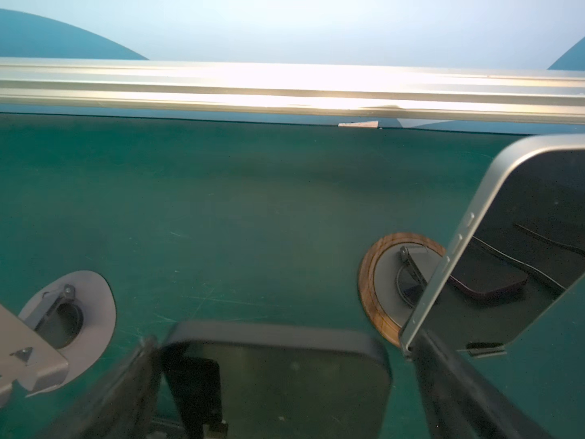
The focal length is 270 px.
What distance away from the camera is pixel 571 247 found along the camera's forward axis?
0.124 metres

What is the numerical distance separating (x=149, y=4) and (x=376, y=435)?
321 millimetres

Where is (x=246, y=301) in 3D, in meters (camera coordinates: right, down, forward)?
(-0.040, 0.066, 0.243)

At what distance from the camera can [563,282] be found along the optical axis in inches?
5.63

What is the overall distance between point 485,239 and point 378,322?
5.28 inches

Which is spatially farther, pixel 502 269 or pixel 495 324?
pixel 495 324

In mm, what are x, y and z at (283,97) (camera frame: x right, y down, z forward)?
(-9, -104, 239)

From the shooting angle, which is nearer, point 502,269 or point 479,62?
point 502,269

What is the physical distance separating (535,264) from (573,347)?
164 millimetres

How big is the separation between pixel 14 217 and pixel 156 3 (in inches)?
9.89

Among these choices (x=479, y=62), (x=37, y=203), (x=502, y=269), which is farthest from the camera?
(x=37, y=203)

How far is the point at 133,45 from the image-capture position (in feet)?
0.839

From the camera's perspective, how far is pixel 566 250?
0.126m

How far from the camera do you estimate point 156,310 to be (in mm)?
240

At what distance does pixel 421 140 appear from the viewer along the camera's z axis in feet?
1.027

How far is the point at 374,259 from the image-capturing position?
24.9 cm

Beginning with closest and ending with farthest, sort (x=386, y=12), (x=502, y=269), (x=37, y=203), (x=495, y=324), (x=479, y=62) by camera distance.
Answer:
(x=502, y=269)
(x=495, y=324)
(x=386, y=12)
(x=479, y=62)
(x=37, y=203)

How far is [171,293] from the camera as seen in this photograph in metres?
0.246

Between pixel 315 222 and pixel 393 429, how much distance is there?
0.158 metres

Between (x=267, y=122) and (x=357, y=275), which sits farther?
(x=267, y=122)

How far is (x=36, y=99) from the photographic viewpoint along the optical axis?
0.810 ft

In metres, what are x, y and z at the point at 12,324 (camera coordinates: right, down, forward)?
(-0.170, 0.059, 0.165)

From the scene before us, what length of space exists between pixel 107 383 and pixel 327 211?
226mm
